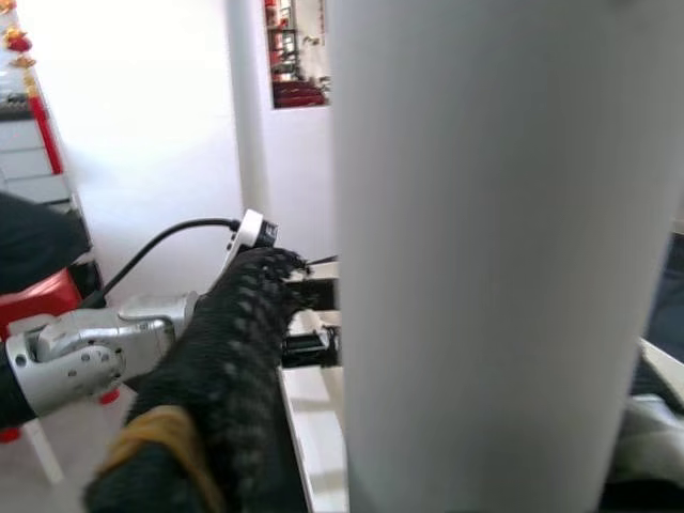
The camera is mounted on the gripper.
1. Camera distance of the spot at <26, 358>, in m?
0.253 meters
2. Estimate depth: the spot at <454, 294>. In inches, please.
2.6 inches
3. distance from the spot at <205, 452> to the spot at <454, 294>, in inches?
1.8 inches
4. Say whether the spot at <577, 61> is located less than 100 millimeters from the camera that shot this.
yes
